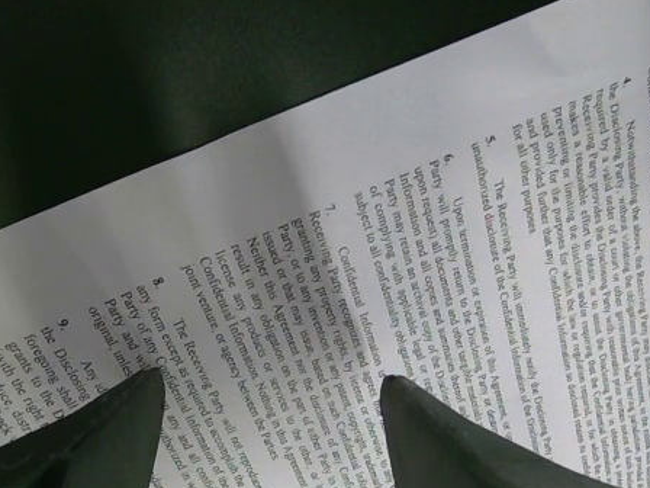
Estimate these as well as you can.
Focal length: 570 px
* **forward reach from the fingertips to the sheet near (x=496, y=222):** 4.0 cm
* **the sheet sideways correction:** right by 6.3 cm
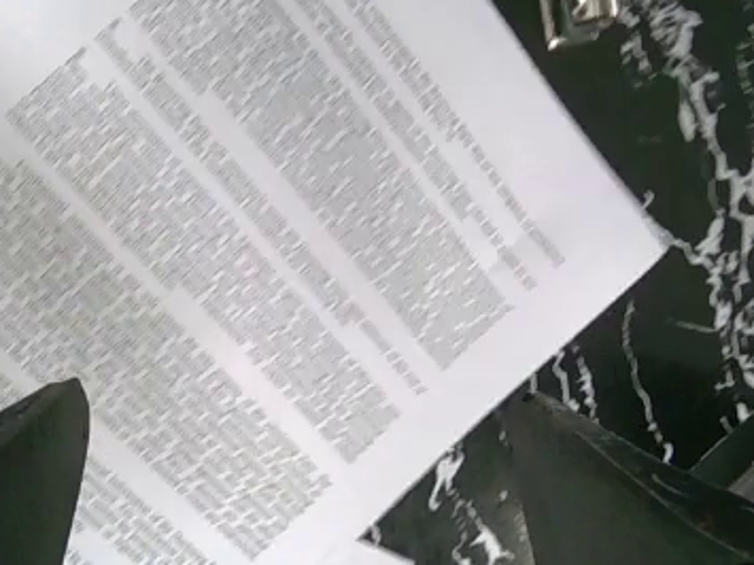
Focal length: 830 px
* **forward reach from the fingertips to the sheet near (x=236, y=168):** 12.6 cm
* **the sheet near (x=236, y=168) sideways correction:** left by 2.4 cm
